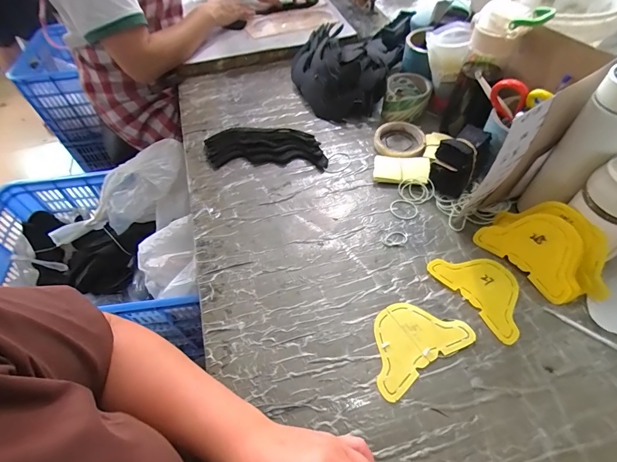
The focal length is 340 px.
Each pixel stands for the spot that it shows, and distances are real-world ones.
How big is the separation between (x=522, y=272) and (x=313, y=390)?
1.073 feet

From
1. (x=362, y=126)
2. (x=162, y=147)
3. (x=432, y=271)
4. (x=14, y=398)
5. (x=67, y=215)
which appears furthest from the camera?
(x=67, y=215)

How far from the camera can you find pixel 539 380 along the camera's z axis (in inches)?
15.73

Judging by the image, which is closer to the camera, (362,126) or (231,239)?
(231,239)

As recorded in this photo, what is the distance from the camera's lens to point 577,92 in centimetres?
39.2

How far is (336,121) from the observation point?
27.02 inches

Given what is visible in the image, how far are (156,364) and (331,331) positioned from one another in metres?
0.208

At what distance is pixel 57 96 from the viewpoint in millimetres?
1193

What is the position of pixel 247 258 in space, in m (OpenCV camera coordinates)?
(-0.091, 0.041, 0.510)

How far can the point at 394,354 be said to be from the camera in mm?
422

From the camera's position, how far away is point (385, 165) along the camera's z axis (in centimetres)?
60.2

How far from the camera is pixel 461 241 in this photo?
51.6 centimetres

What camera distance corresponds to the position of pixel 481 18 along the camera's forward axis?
1.627 feet

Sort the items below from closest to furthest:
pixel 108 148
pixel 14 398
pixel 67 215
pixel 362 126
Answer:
pixel 14 398
pixel 362 126
pixel 67 215
pixel 108 148

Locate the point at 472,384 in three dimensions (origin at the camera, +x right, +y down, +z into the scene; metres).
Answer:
(0.191, 0.180, 0.400)

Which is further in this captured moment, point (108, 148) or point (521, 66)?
point (108, 148)

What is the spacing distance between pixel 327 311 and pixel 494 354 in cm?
21.1

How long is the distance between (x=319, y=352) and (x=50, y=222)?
819mm

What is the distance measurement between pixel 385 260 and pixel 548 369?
23.1 centimetres

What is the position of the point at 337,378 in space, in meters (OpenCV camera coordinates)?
(0.035, 0.176, 0.409)

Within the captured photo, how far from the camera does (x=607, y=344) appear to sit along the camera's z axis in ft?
1.370

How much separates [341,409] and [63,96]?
1.381 m

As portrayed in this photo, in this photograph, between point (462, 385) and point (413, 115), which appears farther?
point (413, 115)
